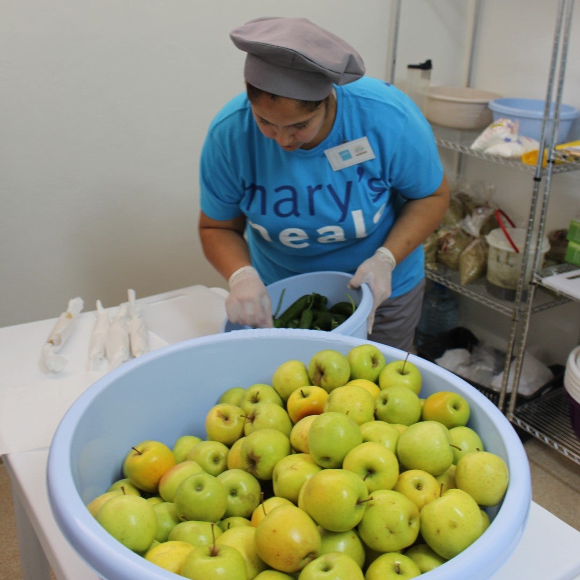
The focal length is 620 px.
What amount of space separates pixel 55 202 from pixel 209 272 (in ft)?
2.17

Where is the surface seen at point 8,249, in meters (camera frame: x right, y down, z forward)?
(-0.92, -0.13, 2.03)

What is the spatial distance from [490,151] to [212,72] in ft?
3.30

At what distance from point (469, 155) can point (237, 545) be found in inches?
92.4

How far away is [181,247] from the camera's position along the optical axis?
2.37m

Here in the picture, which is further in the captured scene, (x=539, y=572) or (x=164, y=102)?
(x=164, y=102)

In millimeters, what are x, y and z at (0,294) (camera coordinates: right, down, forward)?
(-965, 15, 2072)

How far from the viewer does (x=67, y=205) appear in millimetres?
2078

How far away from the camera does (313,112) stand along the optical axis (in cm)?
113

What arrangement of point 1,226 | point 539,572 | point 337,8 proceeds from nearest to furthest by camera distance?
1. point 539,572
2. point 1,226
3. point 337,8

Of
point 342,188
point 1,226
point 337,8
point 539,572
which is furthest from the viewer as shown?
point 337,8

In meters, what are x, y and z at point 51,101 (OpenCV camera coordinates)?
(-0.75, -0.59, 1.94)

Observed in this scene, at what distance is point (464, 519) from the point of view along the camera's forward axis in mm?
631

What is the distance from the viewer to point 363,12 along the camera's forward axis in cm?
243

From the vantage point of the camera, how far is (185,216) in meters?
2.34

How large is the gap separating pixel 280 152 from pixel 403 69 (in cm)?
157

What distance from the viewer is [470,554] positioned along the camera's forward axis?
58 centimetres

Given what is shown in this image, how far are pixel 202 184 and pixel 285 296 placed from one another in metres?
0.31

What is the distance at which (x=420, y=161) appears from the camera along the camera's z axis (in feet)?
4.36

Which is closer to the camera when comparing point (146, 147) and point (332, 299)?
point (332, 299)

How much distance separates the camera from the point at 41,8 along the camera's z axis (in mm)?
1839

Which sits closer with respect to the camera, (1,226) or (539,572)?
(539,572)

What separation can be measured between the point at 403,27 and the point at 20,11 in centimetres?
146
